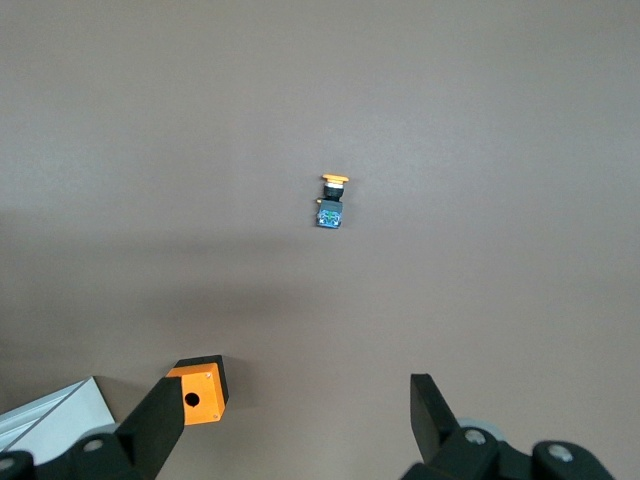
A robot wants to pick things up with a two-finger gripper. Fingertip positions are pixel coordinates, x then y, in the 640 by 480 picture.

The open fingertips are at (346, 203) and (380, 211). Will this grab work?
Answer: No

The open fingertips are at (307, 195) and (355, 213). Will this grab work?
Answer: Yes

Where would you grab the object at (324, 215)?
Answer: [[314, 198], [348, 203]]

